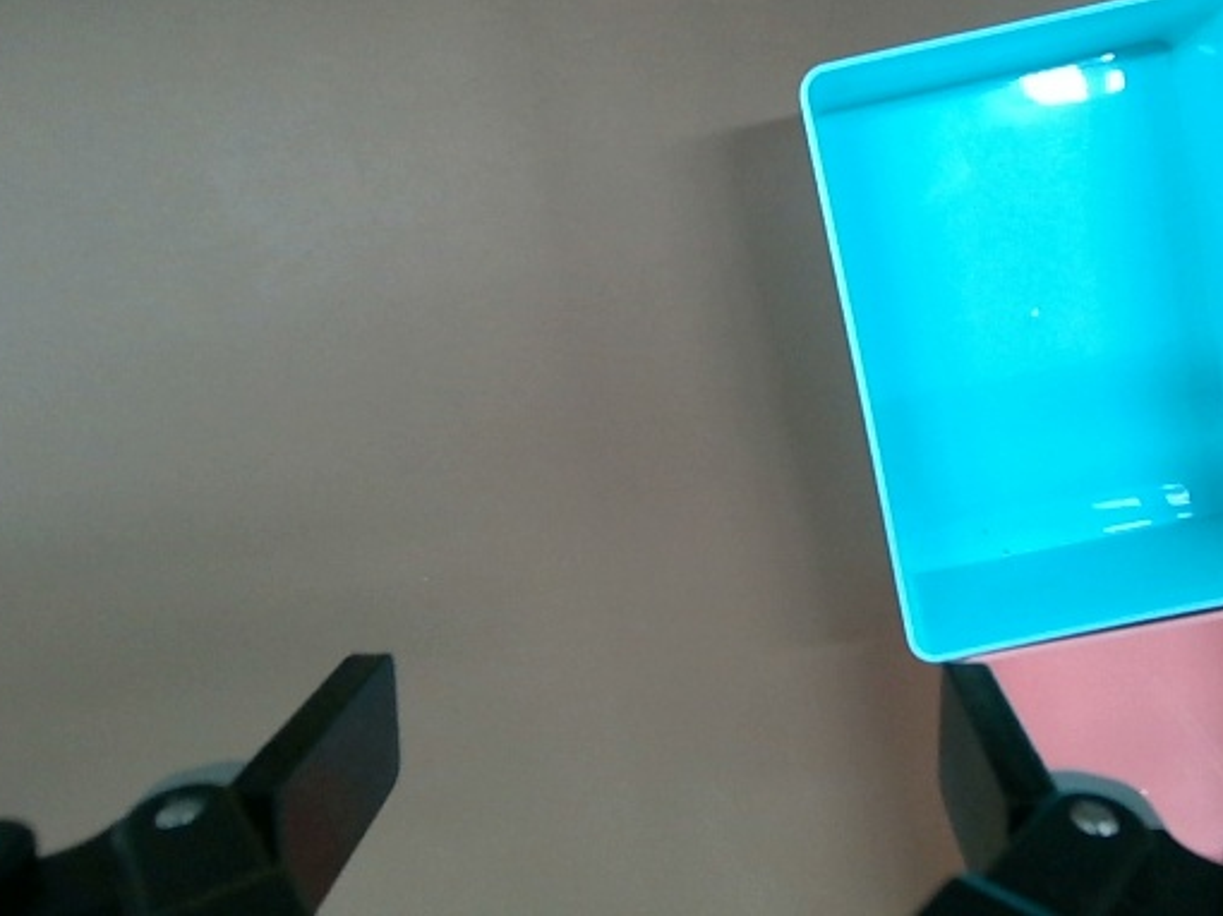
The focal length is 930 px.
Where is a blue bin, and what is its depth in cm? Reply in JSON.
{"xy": [1063, 197], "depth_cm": 56.8}
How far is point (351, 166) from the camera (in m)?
0.579
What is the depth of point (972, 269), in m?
0.574
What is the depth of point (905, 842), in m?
0.612
